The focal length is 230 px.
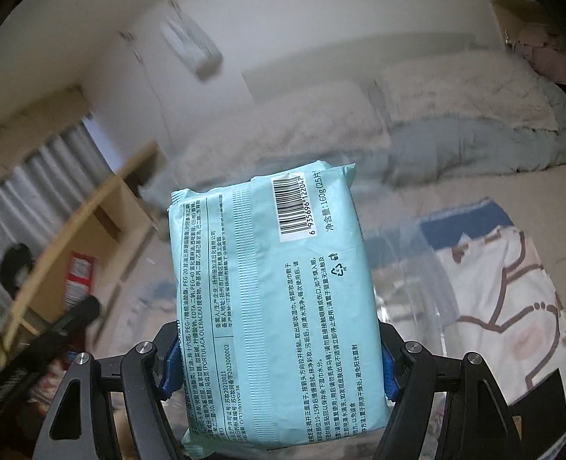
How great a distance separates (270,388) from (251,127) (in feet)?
2.347

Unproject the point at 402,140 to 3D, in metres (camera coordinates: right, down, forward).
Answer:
(0.307, -0.233, 0.513)

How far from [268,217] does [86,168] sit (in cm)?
129.2

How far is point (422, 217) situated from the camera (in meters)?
0.437

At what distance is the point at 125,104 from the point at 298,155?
3.285 feet

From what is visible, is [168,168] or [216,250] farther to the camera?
[168,168]

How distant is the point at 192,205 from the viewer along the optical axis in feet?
0.316

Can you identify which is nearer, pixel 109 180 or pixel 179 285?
pixel 179 285

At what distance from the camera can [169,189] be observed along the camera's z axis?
2.288 feet

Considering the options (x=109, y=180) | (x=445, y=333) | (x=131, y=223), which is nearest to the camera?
(x=445, y=333)

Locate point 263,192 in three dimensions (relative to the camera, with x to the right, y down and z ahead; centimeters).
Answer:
(-0.8, -1.6, 9.5)

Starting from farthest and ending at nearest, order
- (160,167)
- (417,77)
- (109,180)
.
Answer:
(160,167) → (109,180) → (417,77)

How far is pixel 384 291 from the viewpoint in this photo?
349 millimetres

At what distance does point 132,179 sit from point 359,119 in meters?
1.202

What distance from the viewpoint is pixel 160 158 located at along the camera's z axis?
107.4 cm

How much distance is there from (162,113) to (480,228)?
1.261 meters

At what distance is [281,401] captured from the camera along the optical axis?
0.209ft

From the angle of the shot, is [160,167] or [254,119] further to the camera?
[160,167]

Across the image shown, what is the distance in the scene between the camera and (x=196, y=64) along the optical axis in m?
0.698

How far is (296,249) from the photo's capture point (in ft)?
0.283

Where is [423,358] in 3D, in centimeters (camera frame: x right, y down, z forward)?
(4.9, 4.4, 6.1)

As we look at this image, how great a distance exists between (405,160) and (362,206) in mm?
165

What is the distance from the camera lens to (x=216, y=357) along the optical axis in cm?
7.2
